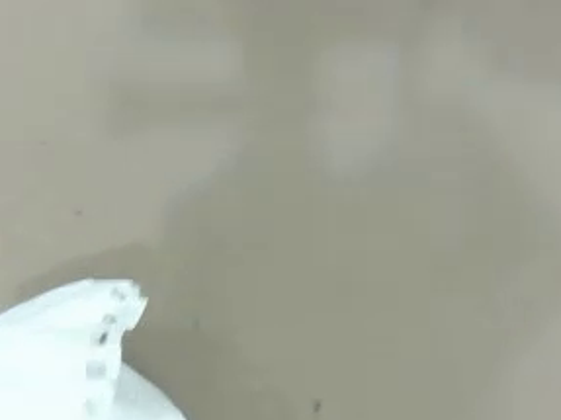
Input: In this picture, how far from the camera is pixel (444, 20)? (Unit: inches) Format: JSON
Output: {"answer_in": 7}
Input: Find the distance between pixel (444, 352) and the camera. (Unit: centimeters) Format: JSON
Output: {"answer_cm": 20}
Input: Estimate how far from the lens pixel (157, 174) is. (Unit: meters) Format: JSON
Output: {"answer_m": 0.19}
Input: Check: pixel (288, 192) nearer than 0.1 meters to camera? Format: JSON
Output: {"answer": false}
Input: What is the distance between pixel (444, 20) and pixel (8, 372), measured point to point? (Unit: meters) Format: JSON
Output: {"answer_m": 0.15}
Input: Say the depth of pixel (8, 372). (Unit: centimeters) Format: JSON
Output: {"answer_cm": 18}
